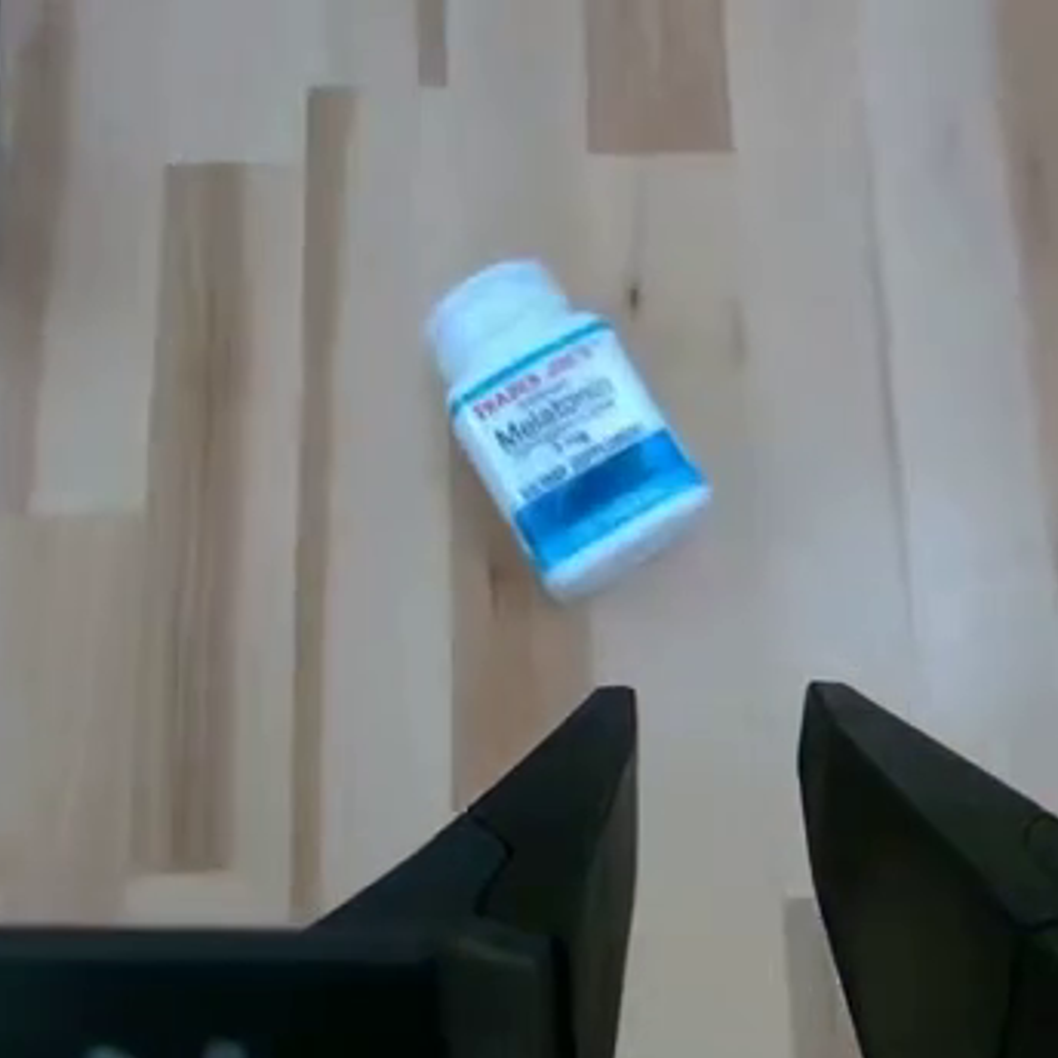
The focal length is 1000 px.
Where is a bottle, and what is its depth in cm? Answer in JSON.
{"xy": [570, 472], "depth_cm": 25.2}
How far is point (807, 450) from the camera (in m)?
0.296
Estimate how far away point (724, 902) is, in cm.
26.9
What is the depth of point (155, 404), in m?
0.293
